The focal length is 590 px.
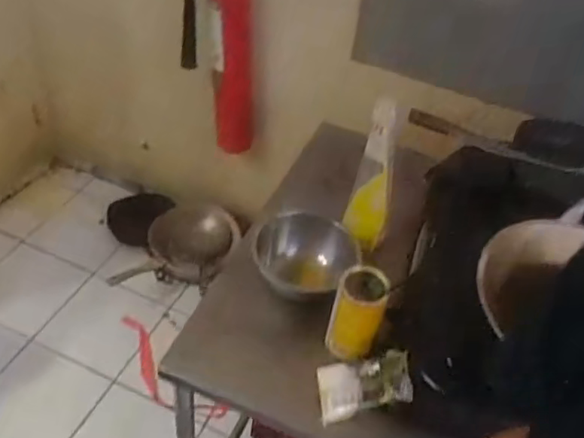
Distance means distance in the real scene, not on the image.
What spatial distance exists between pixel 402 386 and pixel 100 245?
1.65 metres

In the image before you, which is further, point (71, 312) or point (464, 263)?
point (71, 312)

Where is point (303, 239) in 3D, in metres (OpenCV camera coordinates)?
(0.020, 0.035, 1.016)

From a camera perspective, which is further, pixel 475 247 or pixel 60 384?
pixel 60 384

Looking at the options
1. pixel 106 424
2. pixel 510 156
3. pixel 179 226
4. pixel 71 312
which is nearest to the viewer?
pixel 510 156

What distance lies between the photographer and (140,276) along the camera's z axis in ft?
6.67

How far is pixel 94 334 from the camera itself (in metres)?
1.89

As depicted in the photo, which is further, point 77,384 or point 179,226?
point 179,226

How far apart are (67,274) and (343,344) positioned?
58.03 inches

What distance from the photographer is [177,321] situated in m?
2.00

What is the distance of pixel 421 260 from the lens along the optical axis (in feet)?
3.49

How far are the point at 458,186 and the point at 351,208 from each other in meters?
0.19

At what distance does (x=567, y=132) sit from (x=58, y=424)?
5.063 ft

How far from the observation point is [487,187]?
1048mm

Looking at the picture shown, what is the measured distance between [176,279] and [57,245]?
0.48m

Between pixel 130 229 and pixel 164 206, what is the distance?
0.527 feet

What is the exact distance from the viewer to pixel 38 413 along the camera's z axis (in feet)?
5.63

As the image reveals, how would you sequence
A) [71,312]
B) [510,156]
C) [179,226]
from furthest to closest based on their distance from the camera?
[179,226] → [71,312] → [510,156]

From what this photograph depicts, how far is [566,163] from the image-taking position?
105.2 cm

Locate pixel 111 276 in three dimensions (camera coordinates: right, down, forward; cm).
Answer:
(-60.2, 19.1, 196.9)

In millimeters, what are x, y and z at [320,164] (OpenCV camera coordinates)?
(62, -117, 1268)

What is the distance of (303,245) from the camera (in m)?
1.02

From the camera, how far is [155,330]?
1969mm
